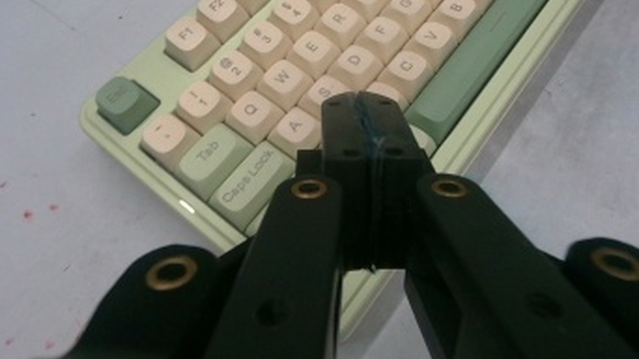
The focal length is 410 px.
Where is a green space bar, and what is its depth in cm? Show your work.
Position in the image: (488, 32)
Edge pixels: (477, 23), (510, 47)
Apparent size = sqrt((510 - 477)**2 + (47 - 23)**2) = 41 px
Real size ~ 1.7 cm
Depth = focal length * real size / apparent size = 410 * 1.7 / 41 = 17.0 cm
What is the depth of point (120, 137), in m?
0.163
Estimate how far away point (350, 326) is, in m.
0.137
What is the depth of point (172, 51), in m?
0.173
